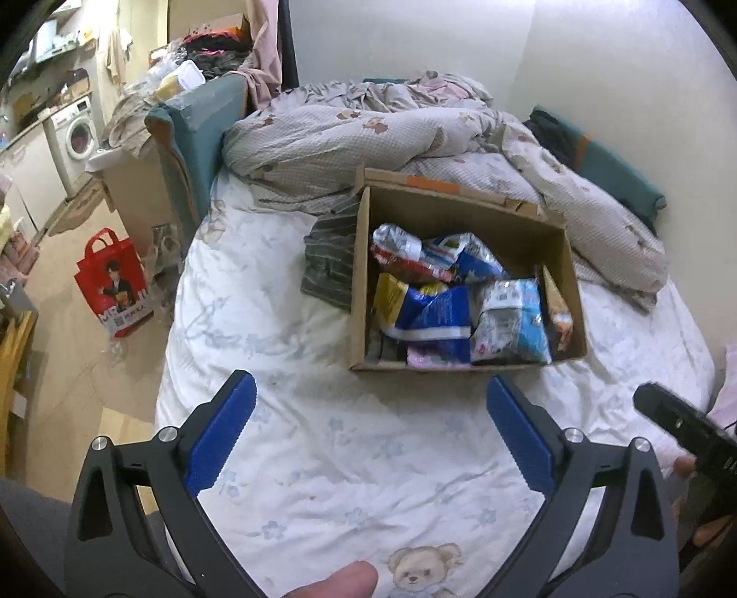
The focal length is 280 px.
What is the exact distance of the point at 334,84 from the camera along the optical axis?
103.9cm

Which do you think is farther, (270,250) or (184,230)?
(184,230)

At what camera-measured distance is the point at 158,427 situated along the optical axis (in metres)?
0.229

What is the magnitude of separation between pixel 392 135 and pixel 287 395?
17.92 inches

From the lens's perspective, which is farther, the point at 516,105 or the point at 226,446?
the point at 516,105

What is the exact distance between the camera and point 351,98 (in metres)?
1.027

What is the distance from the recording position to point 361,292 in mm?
253

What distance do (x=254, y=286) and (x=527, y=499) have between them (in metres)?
0.442

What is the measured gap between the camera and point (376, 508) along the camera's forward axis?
21.5 cm

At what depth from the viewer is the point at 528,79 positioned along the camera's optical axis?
116.8 cm

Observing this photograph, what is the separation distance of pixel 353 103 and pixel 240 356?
114.5 cm

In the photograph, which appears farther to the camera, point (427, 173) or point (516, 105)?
point (516, 105)

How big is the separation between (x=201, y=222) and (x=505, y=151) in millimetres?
791

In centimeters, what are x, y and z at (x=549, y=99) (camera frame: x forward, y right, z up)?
(108.4, 102.3, 111.9)

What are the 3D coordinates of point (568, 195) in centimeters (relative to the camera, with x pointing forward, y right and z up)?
(47.8, 43.0, 21.7)

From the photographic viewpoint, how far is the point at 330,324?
13.76 inches

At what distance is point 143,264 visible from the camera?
2.259 ft

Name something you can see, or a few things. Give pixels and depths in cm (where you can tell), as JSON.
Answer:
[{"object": "crumpled quilt", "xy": [369, 134], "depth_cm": 45.0}, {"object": "white floral sheet", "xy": [323, 460], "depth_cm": 24.2}, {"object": "red bag", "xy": [113, 281]}, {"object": "open cardboard box", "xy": [571, 272], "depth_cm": 30.7}, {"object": "striped cloth", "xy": [330, 262], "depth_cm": 36.5}]
